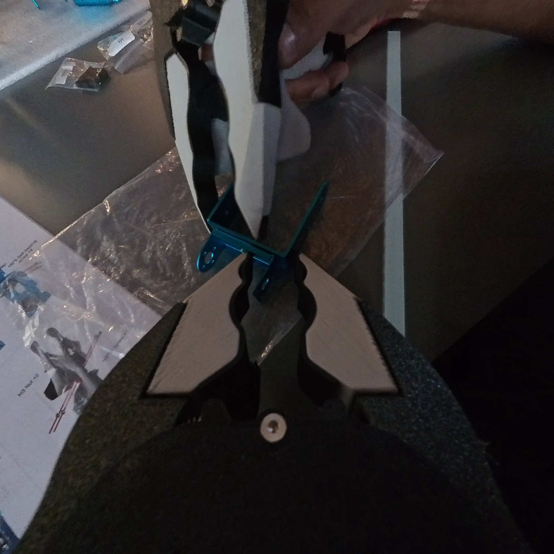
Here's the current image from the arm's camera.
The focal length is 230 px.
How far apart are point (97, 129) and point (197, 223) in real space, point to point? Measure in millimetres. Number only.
147
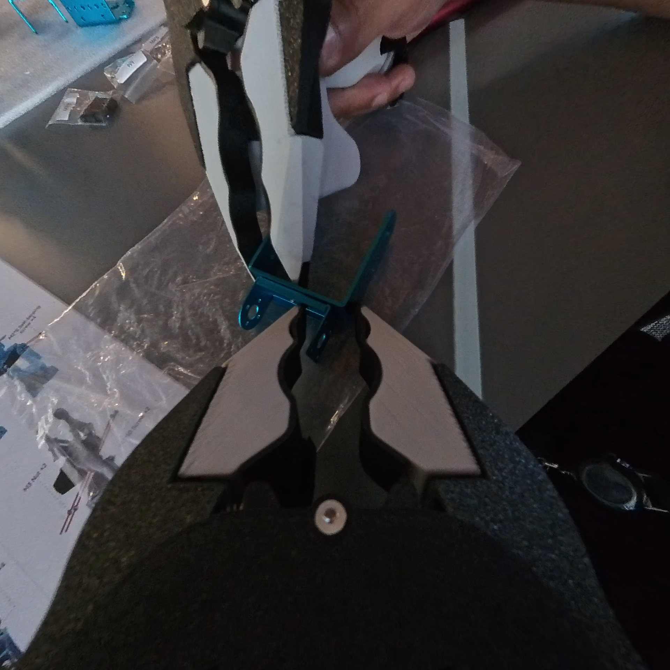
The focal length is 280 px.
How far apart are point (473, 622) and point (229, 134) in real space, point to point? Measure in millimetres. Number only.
183
